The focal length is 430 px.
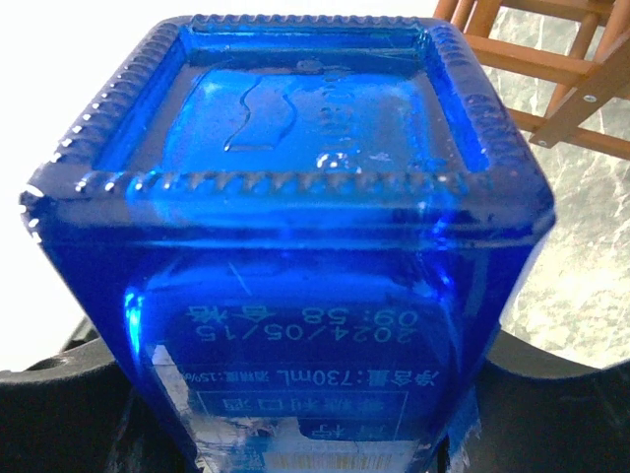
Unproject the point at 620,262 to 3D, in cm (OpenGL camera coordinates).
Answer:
(26.0, -2.2, -34.8)

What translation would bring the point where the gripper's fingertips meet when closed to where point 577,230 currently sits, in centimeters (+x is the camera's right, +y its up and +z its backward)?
(24.5, 2.4, -23.9)

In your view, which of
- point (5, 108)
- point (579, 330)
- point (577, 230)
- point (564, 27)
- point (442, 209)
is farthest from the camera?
point (5, 108)

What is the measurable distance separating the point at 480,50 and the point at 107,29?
717 millimetres

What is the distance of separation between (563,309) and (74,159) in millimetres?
419

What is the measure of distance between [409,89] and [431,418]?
2.27 inches

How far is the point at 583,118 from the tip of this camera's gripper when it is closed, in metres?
0.24

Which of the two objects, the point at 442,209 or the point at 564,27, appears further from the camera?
the point at 564,27

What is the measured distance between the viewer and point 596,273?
14.25 inches

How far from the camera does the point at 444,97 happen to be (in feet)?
0.23

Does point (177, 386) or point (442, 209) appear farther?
point (177, 386)

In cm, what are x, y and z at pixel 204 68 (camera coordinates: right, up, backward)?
(-2.1, 3.2, -8.2)

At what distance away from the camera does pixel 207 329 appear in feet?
0.20

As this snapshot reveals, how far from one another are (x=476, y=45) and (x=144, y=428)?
283 millimetres

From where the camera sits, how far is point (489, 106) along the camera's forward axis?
0.207ft

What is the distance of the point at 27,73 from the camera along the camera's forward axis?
69.6cm

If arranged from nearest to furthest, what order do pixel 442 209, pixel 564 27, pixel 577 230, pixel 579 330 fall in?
pixel 442 209
pixel 579 330
pixel 577 230
pixel 564 27

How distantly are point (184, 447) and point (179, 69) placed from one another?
0.07 meters

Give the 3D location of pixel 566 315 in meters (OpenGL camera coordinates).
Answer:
(0.227, -0.072, -0.374)

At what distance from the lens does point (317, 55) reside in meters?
0.08

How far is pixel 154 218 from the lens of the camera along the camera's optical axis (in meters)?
0.05

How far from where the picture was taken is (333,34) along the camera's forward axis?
0.277 feet

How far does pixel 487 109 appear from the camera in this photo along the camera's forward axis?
0.205 ft

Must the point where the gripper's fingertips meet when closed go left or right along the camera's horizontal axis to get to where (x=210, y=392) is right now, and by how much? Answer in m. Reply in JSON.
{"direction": "left", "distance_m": 0.018}

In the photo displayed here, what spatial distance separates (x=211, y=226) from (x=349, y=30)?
0.06 meters

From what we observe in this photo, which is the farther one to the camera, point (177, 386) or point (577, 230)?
point (577, 230)

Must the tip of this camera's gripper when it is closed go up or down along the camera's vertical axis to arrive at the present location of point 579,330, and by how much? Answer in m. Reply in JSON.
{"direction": "down", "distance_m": 0.064}
